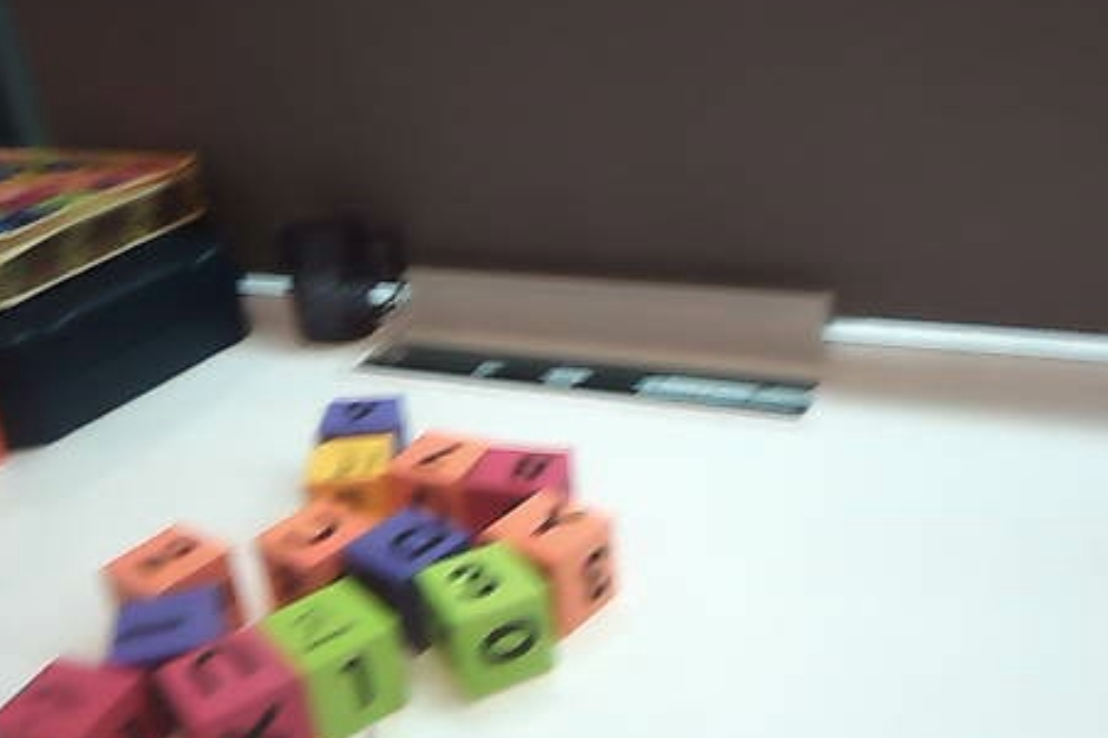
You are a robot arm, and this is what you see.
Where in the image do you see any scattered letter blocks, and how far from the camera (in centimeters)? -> (x=349, y=597), 55.5 centimetres
